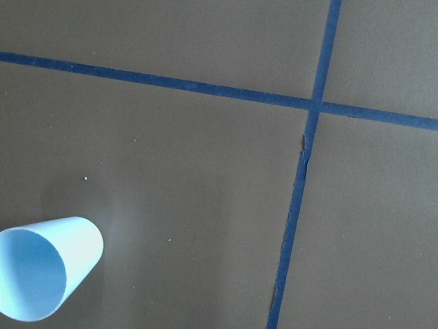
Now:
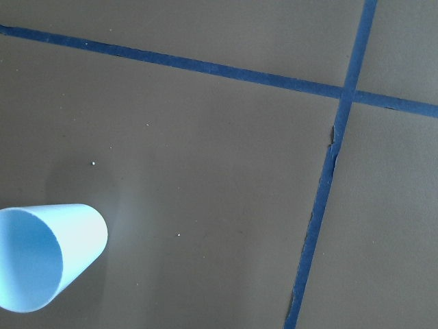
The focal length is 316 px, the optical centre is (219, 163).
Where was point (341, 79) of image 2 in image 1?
[308, 92]
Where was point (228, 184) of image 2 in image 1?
[212, 191]
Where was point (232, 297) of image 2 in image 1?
[221, 292]
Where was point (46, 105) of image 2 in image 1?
[37, 126]
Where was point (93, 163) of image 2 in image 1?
[85, 178]
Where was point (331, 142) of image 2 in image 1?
[302, 149]
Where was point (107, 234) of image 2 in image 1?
[103, 243]
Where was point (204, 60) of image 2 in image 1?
[184, 79]
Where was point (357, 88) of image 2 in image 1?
[323, 100]
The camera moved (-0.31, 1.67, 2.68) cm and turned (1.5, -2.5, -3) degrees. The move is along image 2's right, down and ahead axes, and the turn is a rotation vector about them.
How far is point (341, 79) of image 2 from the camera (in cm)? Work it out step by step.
Match in image 1: (308, 92)
Lens distortion: small
With the camera's turn undone = (308, 92) rotated by (-1.5, 2.5, 3) degrees = (326, 105)
Disparity in y = 105 - 79 = 26 px
Pixels from centre = 105 - 163 = -58 px
Depth = (focal length · move down - pixels from centre · move ahead) / disparity = (316 · 1.67 - (-58) · 2.68) / 26 = (527.72 - (-155.44)) / 26 = 683.16 / 26 = 26.3 cm
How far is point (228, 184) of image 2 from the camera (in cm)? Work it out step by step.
Match in image 1: (212, 191)
Lens distortion: small
With the camera's turn undone = (212, 191) rotated by (-1.5, 2.5, 3) degrees = (224, 199)
Disparity in y = 199 - 184 = 15 px
Pixels from centre = 199 - 163 = 36 px
Depth = (focal length · move down - pixels from centre · move ahead) / disparity = (316 · 1.67 - 36 · 2.68) / 15 = (527.72 - 96.48) / 15 = 431.24 / 15 = 28.7 cm
